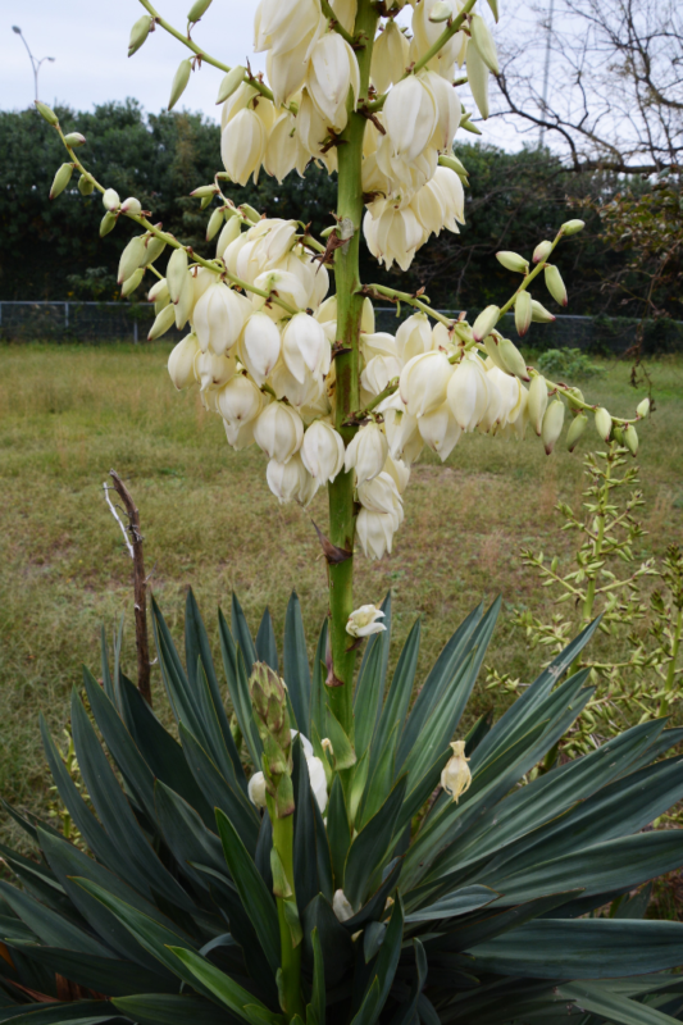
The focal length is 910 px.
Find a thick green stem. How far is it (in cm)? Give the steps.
Pixel: (283, 925)
Edge pixels: (281, 820), (291, 1017)
Span in the image = √((291 - 281)² + (1017 - 820)²) = 197 px
True span ≈ 17.4 cm
Distance = focal length × true span / span in the image = 910 × 17.4 / 197 = 80.4 cm
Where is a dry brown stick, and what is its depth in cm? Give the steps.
Pixel: (139, 586)
Edge pixels: (113, 470), (149, 704)
Span in the image = √((149 - 113)² + (704 - 470)²) = 237 px
True span ≈ 31.0 cm
Distance = focal length × true span / span in the image = 910 × 31.0 / 237 = 119.0 cm
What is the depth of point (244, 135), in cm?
81.1
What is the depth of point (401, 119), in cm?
72.2
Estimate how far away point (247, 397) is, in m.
0.798
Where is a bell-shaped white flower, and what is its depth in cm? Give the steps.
Pixel: (332, 77)
Edge pixels: (331, 32), (335, 127)
Span in the image = √((335 - 331)² + (127 - 32)²) = 95 px
True span ≈ 7.6 cm
Distance = focal length × true span / span in the image = 910 × 7.6 / 95 = 72.8 cm
